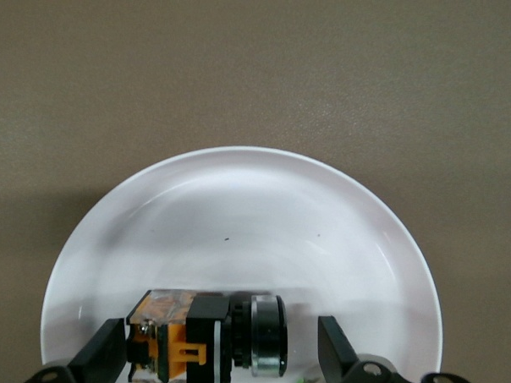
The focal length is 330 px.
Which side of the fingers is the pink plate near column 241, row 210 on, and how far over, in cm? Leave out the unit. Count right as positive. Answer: 1.0
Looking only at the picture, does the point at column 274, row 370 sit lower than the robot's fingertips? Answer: yes
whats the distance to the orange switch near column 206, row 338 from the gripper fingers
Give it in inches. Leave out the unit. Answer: 1.2
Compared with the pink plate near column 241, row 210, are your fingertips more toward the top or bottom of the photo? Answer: bottom
